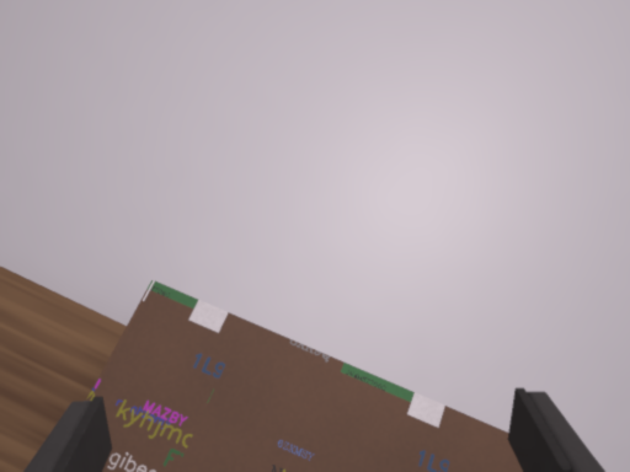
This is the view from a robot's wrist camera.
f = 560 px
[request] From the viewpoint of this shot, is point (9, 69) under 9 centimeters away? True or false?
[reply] False
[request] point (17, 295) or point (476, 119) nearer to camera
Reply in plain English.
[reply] Between point (17, 295) and point (476, 119), the one more in the foreground is point (17, 295).
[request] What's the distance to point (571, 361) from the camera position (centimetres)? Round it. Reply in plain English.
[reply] From the lens, point (571, 361) is about 16 centimeters away.
